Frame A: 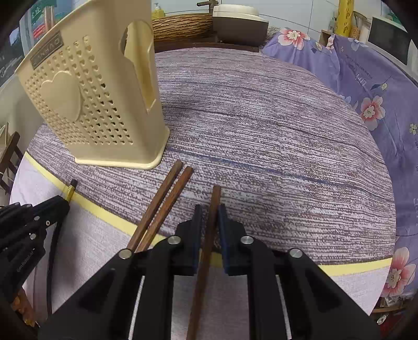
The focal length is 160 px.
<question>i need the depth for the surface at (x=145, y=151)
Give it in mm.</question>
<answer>139 mm</answer>
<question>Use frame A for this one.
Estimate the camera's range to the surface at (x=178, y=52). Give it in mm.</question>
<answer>399 mm</answer>
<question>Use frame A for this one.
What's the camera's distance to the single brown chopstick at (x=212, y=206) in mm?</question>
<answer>129 mm</answer>
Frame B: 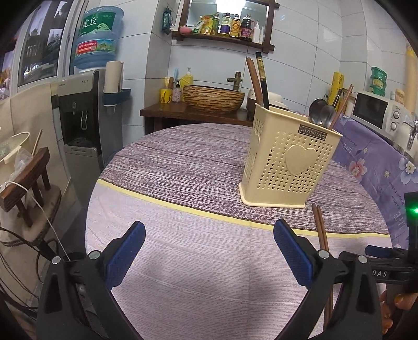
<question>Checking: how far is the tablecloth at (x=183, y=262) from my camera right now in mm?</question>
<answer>162 mm</answer>
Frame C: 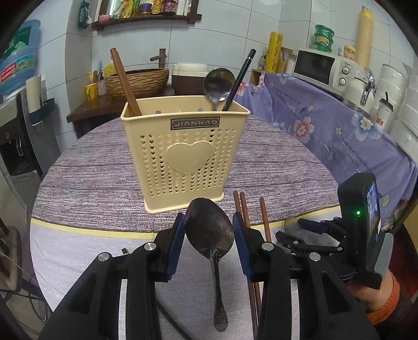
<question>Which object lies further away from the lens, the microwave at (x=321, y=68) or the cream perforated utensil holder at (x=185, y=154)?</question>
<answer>the microwave</answer>
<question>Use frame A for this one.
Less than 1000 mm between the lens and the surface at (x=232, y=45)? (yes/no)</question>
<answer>yes</answer>
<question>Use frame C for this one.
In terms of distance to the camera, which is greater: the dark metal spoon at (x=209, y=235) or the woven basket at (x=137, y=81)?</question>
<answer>the woven basket</answer>
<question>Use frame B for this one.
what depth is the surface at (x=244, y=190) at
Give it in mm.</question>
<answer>266 mm</answer>
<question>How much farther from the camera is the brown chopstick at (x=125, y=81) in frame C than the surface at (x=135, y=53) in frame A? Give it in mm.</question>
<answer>71 mm</answer>
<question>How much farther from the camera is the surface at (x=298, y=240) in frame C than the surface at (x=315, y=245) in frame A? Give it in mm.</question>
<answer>70 mm</answer>
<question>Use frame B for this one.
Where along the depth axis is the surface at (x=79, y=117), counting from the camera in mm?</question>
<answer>601 mm</answer>
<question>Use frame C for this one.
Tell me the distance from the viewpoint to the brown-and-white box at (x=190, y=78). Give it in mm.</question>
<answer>641 mm</answer>
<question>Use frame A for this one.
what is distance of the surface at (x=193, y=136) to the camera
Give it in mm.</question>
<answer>179 mm</answer>
